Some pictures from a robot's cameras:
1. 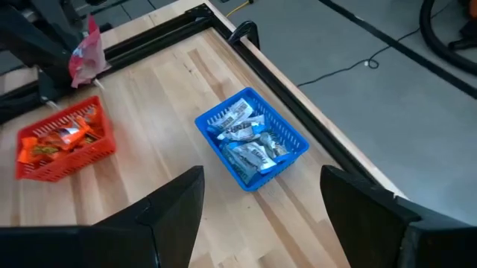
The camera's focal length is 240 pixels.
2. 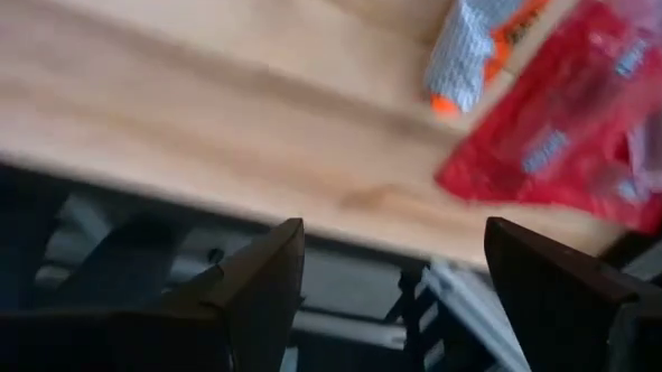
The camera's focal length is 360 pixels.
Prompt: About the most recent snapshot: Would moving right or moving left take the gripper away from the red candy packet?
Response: Left.

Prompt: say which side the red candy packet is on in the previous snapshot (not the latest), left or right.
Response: Left.

